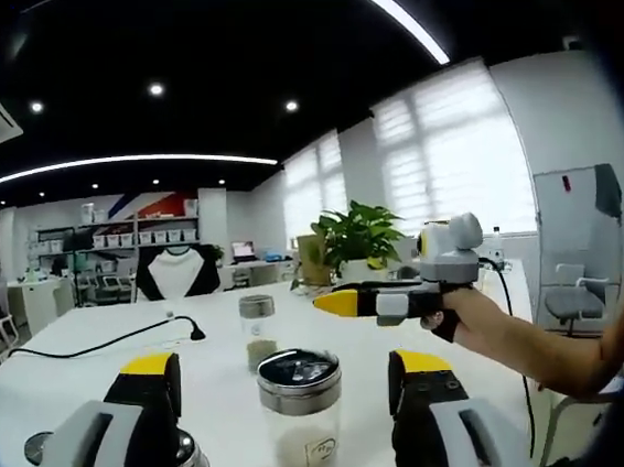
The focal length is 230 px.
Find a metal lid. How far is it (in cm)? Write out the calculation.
Location: (258, 305)
Endpoints: (239, 306), (273, 306)
Size in pixels = 273 - 239 = 34 px
True size ≈ 5.1 cm
Depth = focal length * true size / size in pixels = 230 * 5.1 / 34 = 34.5 cm
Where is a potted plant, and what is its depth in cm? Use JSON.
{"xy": [358, 238], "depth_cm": 84.9}
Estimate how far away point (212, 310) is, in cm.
76.3
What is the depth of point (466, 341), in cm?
16.8
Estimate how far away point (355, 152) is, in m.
2.803
